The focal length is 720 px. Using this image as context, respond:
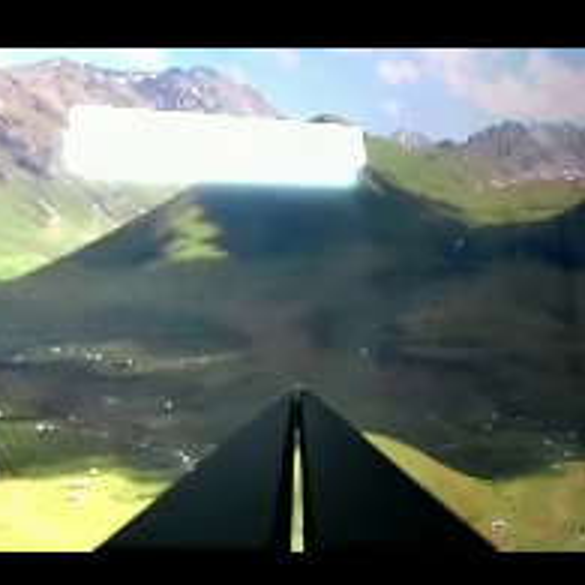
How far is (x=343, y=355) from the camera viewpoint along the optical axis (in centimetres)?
42.9

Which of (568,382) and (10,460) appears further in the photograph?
(568,382)

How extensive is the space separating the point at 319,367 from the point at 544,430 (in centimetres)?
17.2

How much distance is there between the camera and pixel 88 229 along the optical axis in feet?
1.23

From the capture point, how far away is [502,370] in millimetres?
475

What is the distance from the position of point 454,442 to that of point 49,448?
0.24 m

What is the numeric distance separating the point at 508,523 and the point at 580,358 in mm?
125

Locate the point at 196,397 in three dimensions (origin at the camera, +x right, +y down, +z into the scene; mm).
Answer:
(-52, 57, 388)

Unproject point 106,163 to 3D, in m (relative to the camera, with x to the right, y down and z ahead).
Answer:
(-0.099, -0.069, 0.384)

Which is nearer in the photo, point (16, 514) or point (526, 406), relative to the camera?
point (16, 514)

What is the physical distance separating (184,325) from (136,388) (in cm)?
4.3

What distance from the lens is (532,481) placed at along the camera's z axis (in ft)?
1.56

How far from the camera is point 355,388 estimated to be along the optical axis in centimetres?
43.0

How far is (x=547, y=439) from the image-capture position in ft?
1.59

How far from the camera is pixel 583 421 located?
1.632ft

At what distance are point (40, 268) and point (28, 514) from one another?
121mm

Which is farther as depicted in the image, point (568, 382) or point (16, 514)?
point (568, 382)

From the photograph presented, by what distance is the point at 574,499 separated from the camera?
1.601 feet

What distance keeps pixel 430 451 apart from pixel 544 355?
11.1 centimetres

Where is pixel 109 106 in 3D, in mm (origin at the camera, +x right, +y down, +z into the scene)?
(-98, -100, 388)

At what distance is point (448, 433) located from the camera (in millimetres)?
453
